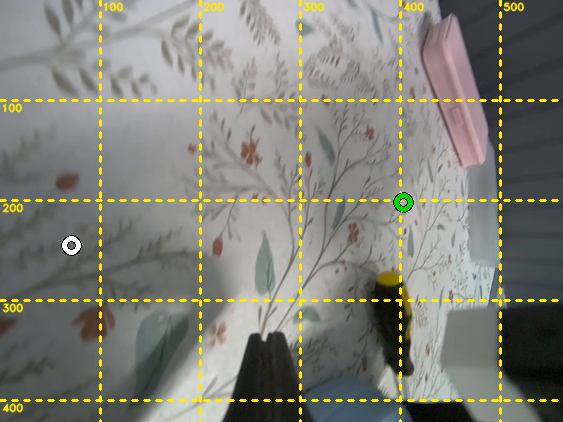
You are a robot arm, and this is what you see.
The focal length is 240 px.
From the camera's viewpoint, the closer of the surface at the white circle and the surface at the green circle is the surface at the white circle.
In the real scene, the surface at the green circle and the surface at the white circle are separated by 266 mm, point to point.
